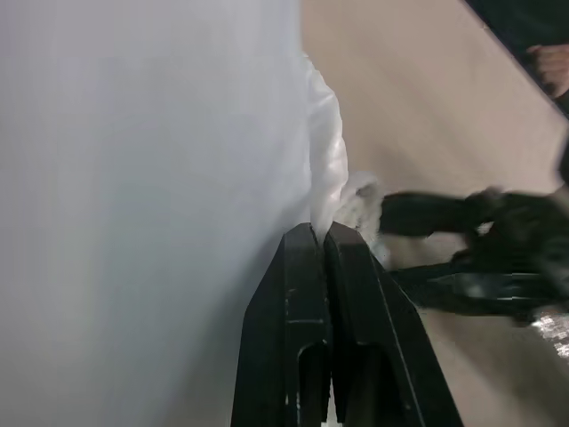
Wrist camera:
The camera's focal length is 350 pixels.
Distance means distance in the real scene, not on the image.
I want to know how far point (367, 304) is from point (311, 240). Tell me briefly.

About 21 millimetres.

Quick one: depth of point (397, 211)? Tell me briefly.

Roughly 191 millimetres.

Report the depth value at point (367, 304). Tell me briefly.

Point (367, 304) sits about 63 millimetres away.

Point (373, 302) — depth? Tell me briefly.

63 millimetres, roughly.

